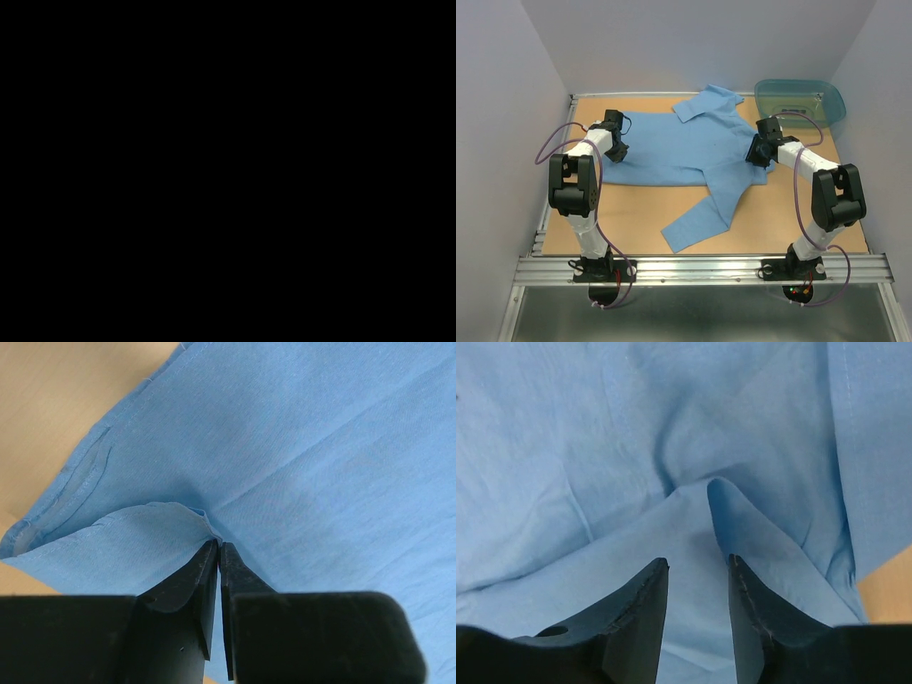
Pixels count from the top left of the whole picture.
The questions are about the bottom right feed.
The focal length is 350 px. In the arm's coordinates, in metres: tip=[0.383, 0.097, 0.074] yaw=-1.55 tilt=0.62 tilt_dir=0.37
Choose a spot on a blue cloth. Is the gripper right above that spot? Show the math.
Blue cloth: at (601, 420)
Going straight down, the gripper lands at: (709, 546)
Offset right in the image ≈ -0.054 m
Offset up in the image ≈ 0.059 m
Image right, in the arm's axes = (cos(yaw), sin(yaw)) = (cos(-1.55), sin(-1.55)) = (0.021, -1.000)
Image up, in the arm's axes = (-sin(yaw), cos(yaw)) = (1.000, 0.021)
Move = offset right * image right + offset up * image up = -0.054 * (0.021, -1.000) + 0.059 * (1.000, 0.021) = (0.058, 0.055) m
Goal = tip + move = (0.383, 0.097) + (0.058, 0.055) = (0.441, 0.152) m
Length of the move = sqrt(0.058^2 + 0.055^2) = 0.080 m
Lined up (within 0.02 m)? 0.080 >= 0.02, so no
